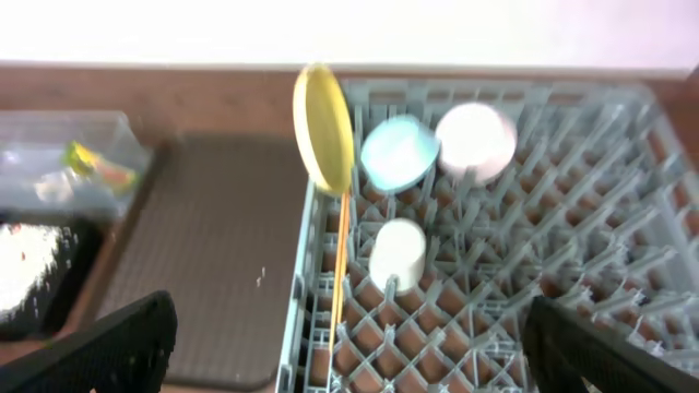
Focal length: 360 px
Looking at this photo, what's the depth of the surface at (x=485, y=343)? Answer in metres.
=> 0.436 meters.
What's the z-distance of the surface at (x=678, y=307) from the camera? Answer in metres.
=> 0.439 meters.
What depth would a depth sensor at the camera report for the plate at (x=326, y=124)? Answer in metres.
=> 0.524 meters.
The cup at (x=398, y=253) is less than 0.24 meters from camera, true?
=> No.
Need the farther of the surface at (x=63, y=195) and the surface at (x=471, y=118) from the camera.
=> The surface at (x=63, y=195).
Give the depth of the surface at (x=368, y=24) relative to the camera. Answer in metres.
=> 0.655 meters.
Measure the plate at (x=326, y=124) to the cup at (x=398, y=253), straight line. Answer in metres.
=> 0.225 meters.
